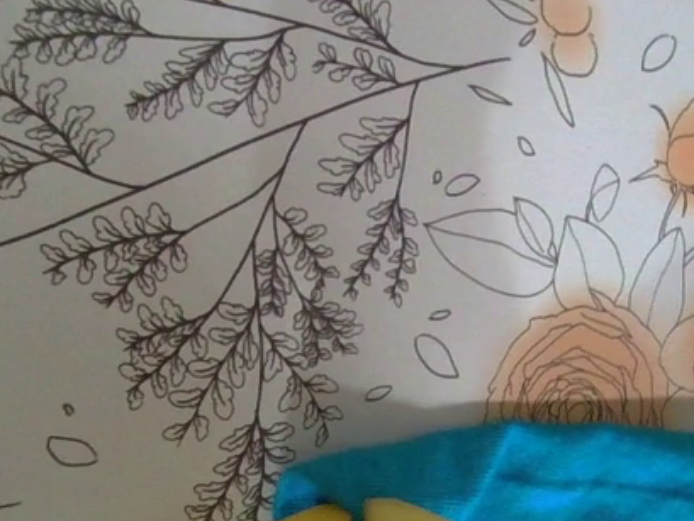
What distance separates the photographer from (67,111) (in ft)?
0.299

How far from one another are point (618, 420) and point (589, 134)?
0.052 metres

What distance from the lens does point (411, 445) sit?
0.105 metres

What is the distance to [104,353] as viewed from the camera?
3.61 inches

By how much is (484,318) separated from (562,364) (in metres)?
0.018

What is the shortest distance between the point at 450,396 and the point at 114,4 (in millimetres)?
78

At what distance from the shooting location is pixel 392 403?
0.345ft

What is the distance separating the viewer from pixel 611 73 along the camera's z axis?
0.120 meters

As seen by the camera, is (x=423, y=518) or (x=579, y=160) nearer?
(x=423, y=518)

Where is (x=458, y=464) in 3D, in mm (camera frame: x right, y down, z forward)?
(18, 33, 105)

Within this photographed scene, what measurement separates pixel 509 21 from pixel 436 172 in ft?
0.097

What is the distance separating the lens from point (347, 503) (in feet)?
0.322

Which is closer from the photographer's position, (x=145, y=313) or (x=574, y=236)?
(x=145, y=313)

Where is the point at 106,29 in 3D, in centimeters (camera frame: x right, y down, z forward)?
(-3.3, -3.2, 9.3)

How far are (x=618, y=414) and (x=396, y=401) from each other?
0.145 ft

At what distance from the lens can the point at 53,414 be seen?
0.293ft

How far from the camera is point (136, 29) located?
0.309 ft

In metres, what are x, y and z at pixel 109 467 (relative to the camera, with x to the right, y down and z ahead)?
(-0.033, 0.029, 0.091)

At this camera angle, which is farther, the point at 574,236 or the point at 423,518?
the point at 574,236

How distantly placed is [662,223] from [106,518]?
107mm

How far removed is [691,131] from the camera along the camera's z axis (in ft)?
0.412
